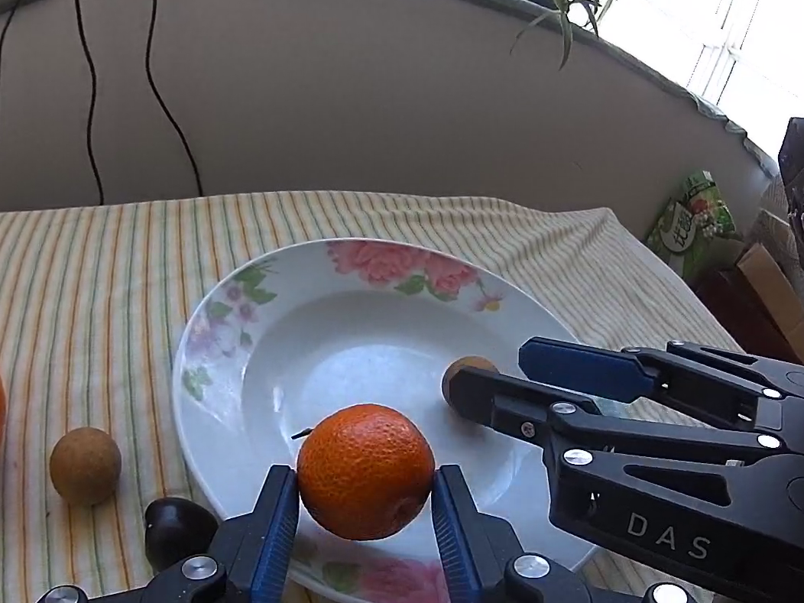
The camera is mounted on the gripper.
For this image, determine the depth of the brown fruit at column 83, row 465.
13 centimetres
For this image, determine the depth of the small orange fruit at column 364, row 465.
11 centimetres
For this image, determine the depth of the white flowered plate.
20 centimetres
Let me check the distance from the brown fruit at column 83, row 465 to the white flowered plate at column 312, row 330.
11 centimetres
